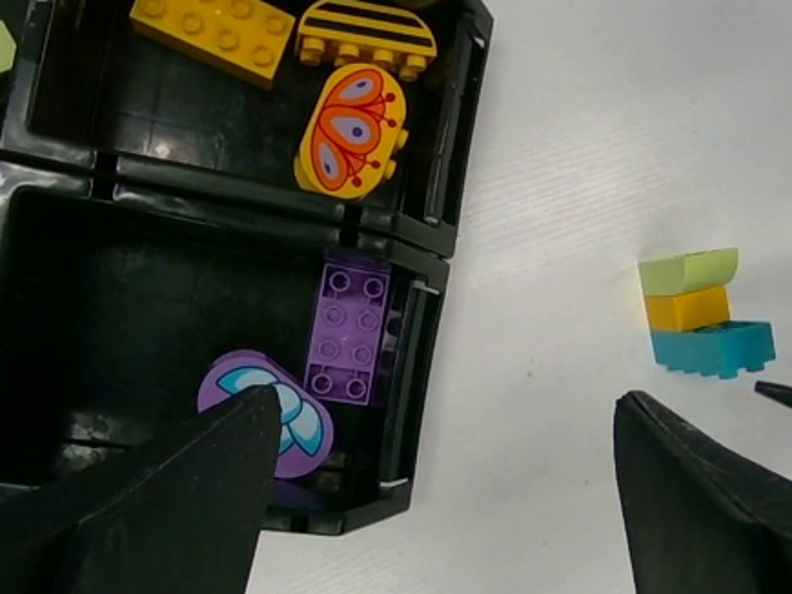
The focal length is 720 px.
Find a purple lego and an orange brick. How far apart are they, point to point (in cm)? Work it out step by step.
Purple lego: pixel (355, 288), depth ≈ 33.5 cm
Orange brick: pixel (683, 312), depth ≈ 36.8 cm
Gap across the image ≈ 16.4 cm
Depth gap = 36.8 − 33.5 = 3.3 cm
Total distance = √(gap across the image² + depth gap²) = √(16.4² + 3.3²) = 16.7 cm
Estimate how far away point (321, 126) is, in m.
0.31
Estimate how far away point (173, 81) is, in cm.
32.8
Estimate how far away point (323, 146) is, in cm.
31.5
